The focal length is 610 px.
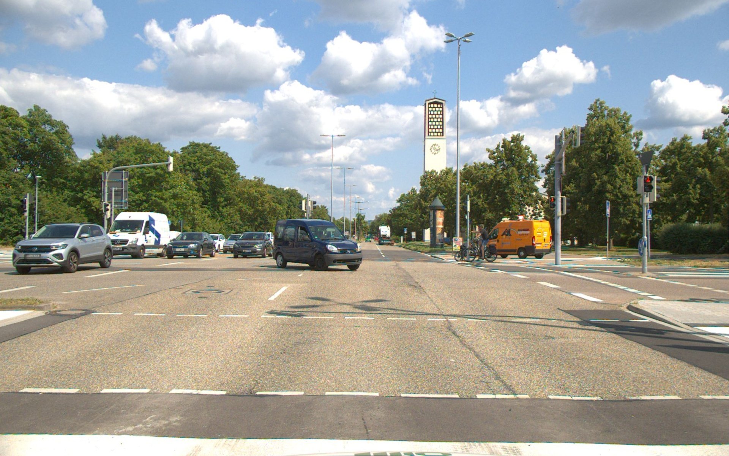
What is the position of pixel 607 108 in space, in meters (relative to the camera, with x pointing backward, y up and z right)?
(-56.64, 10.19, 21.92)

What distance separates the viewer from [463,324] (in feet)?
31.7

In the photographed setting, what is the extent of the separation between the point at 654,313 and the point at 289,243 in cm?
1416

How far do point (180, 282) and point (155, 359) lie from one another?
9934 mm

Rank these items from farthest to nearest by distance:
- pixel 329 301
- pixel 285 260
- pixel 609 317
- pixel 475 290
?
1. pixel 285 260
2. pixel 475 290
3. pixel 329 301
4. pixel 609 317

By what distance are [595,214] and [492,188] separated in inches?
376

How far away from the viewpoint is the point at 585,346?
8.02 meters

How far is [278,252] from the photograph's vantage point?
23231 mm

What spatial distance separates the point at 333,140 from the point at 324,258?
125ft

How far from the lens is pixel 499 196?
184ft

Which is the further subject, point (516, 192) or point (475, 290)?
point (516, 192)

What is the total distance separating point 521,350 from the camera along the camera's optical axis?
7.79m

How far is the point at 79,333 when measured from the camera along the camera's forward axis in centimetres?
860

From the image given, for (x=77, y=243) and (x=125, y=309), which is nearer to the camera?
(x=125, y=309)

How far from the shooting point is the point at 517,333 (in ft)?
29.6

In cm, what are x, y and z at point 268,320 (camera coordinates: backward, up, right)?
(-978, -147, -163)

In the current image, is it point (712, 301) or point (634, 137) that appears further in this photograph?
point (634, 137)

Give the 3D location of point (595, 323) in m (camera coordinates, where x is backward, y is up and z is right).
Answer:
(-9.89, -1.53, 3.63)

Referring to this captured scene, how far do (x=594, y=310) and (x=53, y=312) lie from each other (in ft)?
31.3

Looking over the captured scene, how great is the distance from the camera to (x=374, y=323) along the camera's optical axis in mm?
9721

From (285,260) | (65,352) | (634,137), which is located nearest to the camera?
(65,352)

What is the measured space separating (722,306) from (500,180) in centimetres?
4175

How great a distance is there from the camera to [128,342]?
7.78 metres
